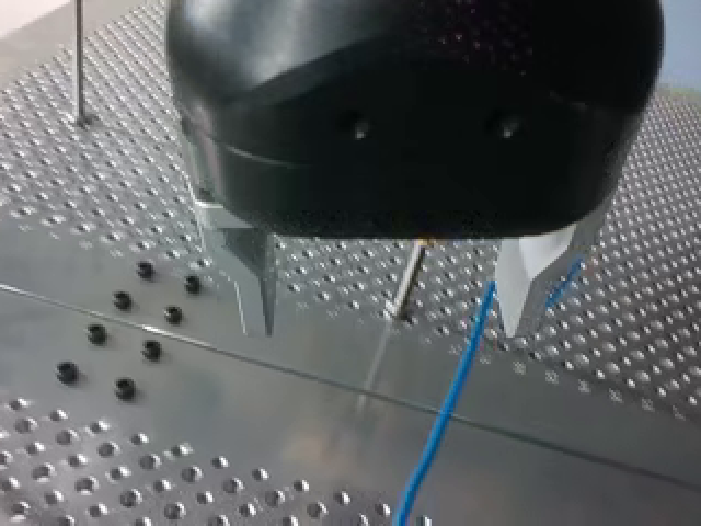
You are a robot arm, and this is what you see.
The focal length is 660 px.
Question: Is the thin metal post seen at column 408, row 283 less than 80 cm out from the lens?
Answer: yes

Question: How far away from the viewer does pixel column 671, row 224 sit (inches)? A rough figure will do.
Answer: 24 in

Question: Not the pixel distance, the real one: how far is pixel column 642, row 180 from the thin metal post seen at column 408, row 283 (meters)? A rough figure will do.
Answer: 0.36 m

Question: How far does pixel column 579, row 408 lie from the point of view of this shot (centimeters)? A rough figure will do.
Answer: 40 cm

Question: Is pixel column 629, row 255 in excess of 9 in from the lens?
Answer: yes

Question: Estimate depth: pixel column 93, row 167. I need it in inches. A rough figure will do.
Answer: 19 in

